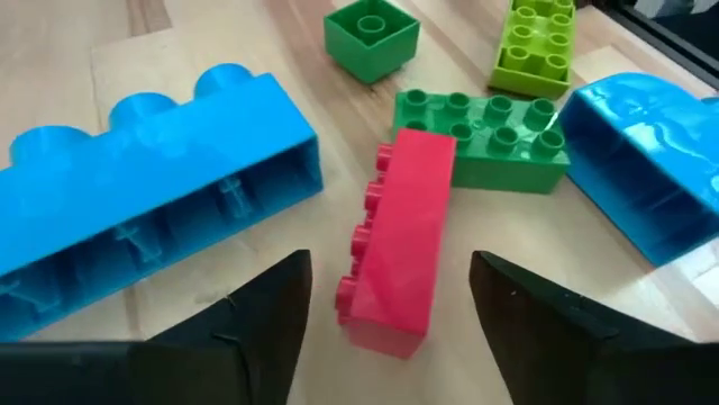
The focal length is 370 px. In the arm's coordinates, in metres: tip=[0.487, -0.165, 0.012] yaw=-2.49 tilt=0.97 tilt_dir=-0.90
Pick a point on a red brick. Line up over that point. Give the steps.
Red brick: at (400, 243)
Where the gripper would land: (395, 269)
Offset right in the image ~ 0.000 m
Offset up in the image ~ 0.000 m
Image right, in the arm's axes = (cos(yaw), sin(yaw)) = (cos(-2.49), sin(-2.49)) = (-0.795, -0.606)
Image up, in the arm's axes = (-sin(yaw), cos(yaw)) = (0.606, -0.795)
Move = offset right * image right + offset up * image up = 0.000 * (-0.795, -0.606) + 0.000 * (0.606, -0.795) = (0.000, 0.000) m
Goal = tip + move = (0.487, -0.165) + (0.000, 0.000) = (0.487, -0.165) m
Length of the move = sqrt(0.000**2 + 0.000**2) = 0.000 m
Lined up before the move (within 0.02 m)? 0.000 < 0.02, so yes
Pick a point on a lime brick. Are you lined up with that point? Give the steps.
Lime brick: at (534, 45)
Where the gripper would land: (395, 269)
Offset right in the image ~ 0.068 m
Offset up in the image ~ 0.108 m
Image right, in the arm's axes = (cos(yaw), sin(yaw)) = (cos(-2.49), sin(-2.49)) = (-0.795, -0.606)
Image up, in the arm's axes = (-sin(yaw), cos(yaw)) = (0.606, -0.795)
Move = offset right * image right + offset up * image up = 0.068 * (-0.795, -0.606) + 0.108 * (0.606, -0.795) = (0.011, -0.127) m
Goal = tip + move = (0.487, -0.165) + (0.011, -0.127) = (0.498, -0.292) m
Length of the move = sqrt(0.011**2 + (-0.127)**2) = 0.127 m
Lined up (within 0.02 m)? 0.127 >= 0.02, so no
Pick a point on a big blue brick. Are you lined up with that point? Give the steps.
Big blue brick: at (147, 203)
Where the gripper would land: (395, 269)
Offset right in the image ~ -0.071 m
Offset up in the image ~ 0.011 m
Image right, in the arm's axes = (cos(yaw), sin(yaw)) = (cos(-2.49), sin(-2.49)) = (-0.795, -0.606)
Image up, in the arm's axes = (-sin(yaw), cos(yaw)) = (0.606, -0.795)
Move = offset right * image right + offset up * image up = -0.071 * (-0.795, -0.606) + 0.011 * (0.606, -0.795) = (0.063, 0.034) m
Goal = tip + move = (0.487, -0.165) + (0.063, 0.034) = (0.550, -0.131) m
Length of the move = sqrt(0.063**2 + 0.034**2) = 0.072 m
Lined up (within 0.02 m)? 0.072 >= 0.02, so no
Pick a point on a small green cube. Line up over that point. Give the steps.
Small green cube: at (371, 41)
Where the gripper would land: (395, 269)
Offset right in the image ~ -0.006 m
Offset up in the image ~ 0.110 m
Image right, in the arm's axes = (cos(yaw), sin(yaw)) = (cos(-2.49), sin(-2.49)) = (-0.795, -0.606)
Image up, in the arm's axes = (-sin(yaw), cos(yaw)) = (0.606, -0.795)
Move = offset right * image right + offset up * image up = -0.006 * (-0.795, -0.606) + 0.110 * (0.606, -0.795) = (0.071, -0.084) m
Goal = tip + move = (0.487, -0.165) + (0.071, -0.084) = (0.558, -0.249) m
Length of the move = sqrt(0.071**2 + (-0.084)**2) = 0.110 m
Lined up before the move (within 0.02 m)? 0.110 >= 0.02, so no
